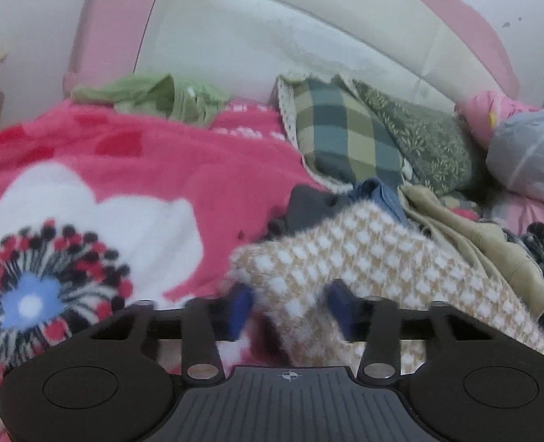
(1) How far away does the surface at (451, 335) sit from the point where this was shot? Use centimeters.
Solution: 7.2cm from the camera.
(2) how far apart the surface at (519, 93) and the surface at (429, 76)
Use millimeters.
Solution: Approximately 837mm.
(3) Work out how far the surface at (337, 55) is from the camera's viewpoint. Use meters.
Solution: Its depth is about 0.520m.
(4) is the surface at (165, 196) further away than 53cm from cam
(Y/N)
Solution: N
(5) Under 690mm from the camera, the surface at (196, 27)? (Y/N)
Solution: Y
